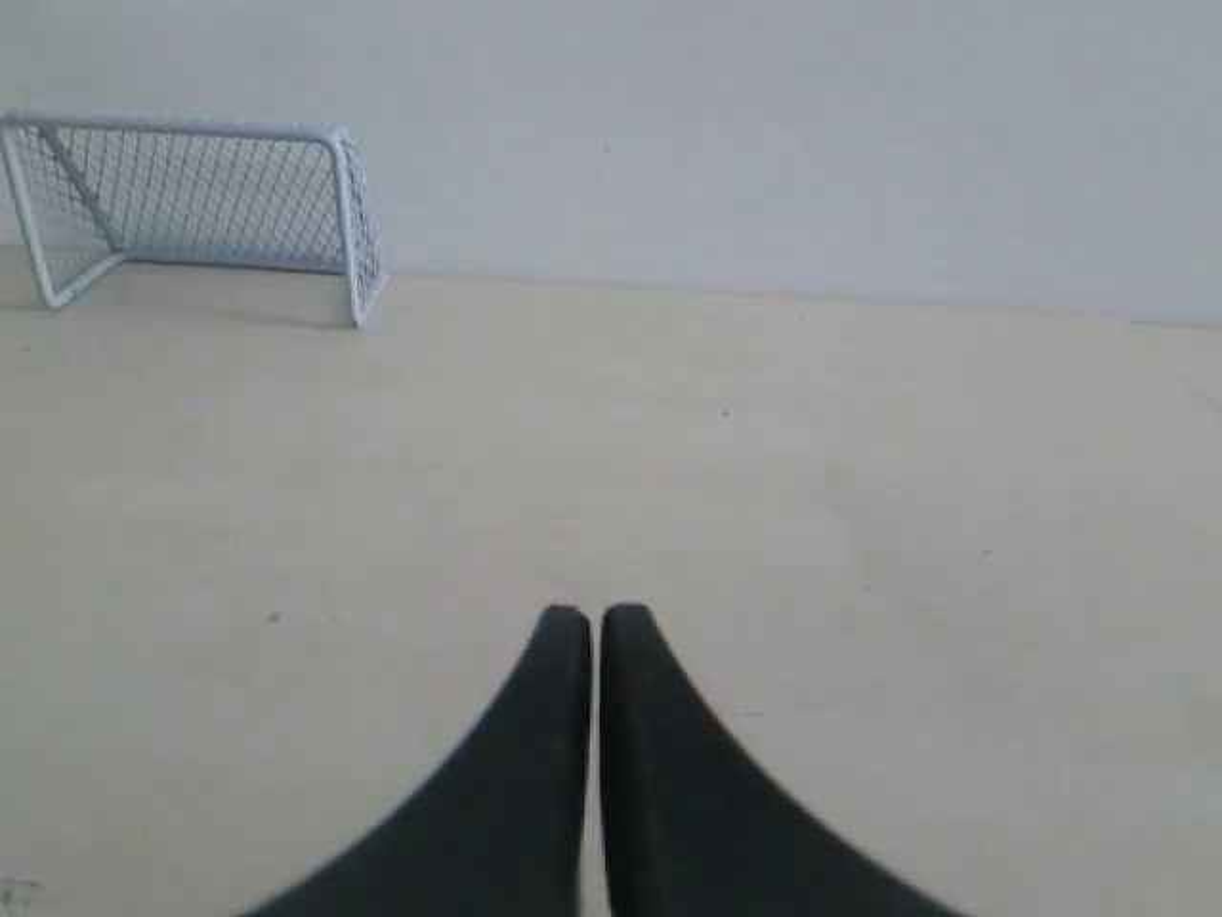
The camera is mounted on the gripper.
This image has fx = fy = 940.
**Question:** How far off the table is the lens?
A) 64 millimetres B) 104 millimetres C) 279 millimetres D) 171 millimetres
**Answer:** C

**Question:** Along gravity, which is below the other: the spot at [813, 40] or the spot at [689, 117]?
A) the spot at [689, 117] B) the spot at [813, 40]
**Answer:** A

